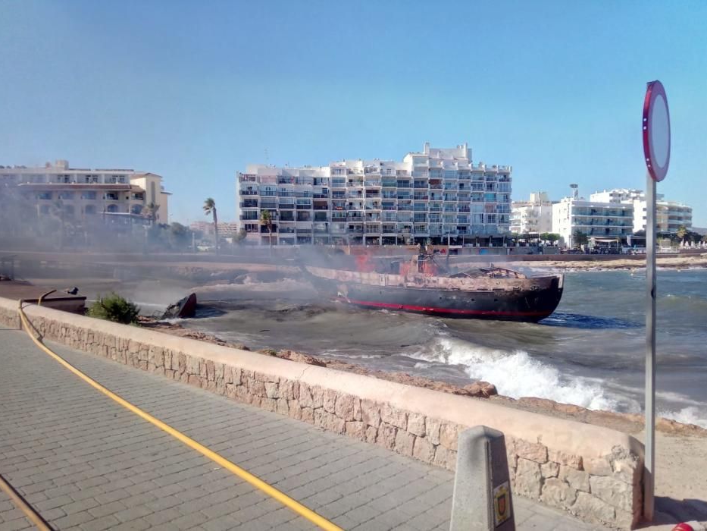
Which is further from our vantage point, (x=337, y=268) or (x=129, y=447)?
(x=337, y=268)

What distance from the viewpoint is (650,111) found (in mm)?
2924

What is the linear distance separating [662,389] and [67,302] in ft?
48.8

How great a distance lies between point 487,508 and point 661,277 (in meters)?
78.0

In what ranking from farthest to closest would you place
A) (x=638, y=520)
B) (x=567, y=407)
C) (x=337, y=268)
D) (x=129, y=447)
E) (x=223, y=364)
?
1. (x=337, y=268)
2. (x=567, y=407)
3. (x=223, y=364)
4. (x=129, y=447)
5. (x=638, y=520)

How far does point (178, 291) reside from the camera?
4025 centimetres

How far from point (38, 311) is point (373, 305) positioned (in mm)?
22265

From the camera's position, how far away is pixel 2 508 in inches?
138

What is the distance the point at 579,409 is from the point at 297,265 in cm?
3875

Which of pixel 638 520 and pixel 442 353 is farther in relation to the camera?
pixel 442 353

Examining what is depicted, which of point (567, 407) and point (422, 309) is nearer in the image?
point (567, 407)

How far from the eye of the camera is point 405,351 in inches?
710

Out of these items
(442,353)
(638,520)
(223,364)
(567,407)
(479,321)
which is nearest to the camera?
(638,520)

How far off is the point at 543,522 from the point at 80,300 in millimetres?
13910

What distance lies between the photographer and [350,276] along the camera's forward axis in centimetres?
3409

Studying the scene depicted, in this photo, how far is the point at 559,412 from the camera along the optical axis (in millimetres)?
7563

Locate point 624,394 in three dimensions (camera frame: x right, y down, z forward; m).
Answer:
(6.19, 2.94, 11.92)

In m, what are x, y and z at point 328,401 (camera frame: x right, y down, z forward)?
(-0.23, 1.28, 4.90)

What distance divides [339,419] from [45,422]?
10.3 ft

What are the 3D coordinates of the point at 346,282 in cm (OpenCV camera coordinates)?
(-44, 112, 3413)

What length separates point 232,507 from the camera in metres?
3.52

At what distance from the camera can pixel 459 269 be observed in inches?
1677

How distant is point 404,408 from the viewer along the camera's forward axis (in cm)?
424
